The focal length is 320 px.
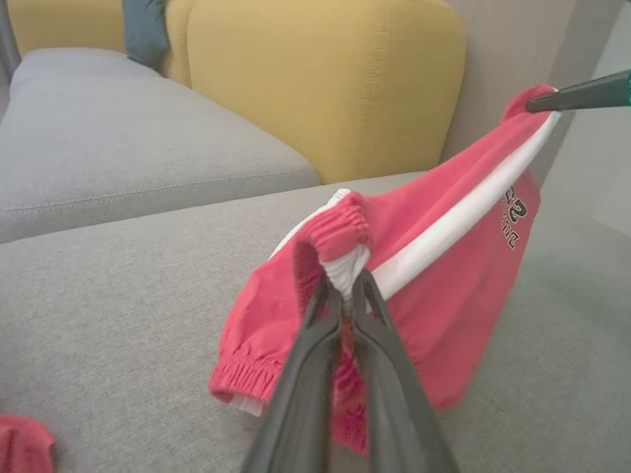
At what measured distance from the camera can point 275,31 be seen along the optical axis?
0.810 metres

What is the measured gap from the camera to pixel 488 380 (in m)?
0.208

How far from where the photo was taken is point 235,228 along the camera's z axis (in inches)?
13.82

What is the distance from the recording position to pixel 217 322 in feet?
0.761

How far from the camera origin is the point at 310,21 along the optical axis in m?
0.697

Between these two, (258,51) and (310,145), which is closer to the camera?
(310,145)

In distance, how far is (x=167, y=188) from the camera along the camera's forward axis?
0.539m

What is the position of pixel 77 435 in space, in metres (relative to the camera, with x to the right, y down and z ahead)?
(-0.121, 0.101, 0.164)

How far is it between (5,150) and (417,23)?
2.501 ft

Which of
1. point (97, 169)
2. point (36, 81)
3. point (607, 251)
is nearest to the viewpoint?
point (607, 251)

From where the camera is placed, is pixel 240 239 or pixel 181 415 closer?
pixel 181 415

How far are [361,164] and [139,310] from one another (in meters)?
0.544

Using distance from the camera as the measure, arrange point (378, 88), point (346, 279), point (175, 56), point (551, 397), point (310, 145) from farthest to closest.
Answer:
point (175, 56) > point (310, 145) > point (378, 88) > point (551, 397) > point (346, 279)

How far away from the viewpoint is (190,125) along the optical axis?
0.725 metres

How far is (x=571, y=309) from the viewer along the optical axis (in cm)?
28.1

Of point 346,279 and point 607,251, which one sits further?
point 607,251

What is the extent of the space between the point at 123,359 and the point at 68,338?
4.4 centimetres

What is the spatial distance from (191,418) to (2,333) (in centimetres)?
14.6

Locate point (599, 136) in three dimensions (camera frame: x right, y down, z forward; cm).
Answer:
(71.5, -25.6, 74.0)

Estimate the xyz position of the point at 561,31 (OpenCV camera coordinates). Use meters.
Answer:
(0.469, -0.395, 0.570)

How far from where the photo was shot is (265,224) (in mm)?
363

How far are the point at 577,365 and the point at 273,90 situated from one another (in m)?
0.853

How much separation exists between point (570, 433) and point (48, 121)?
93.1 cm
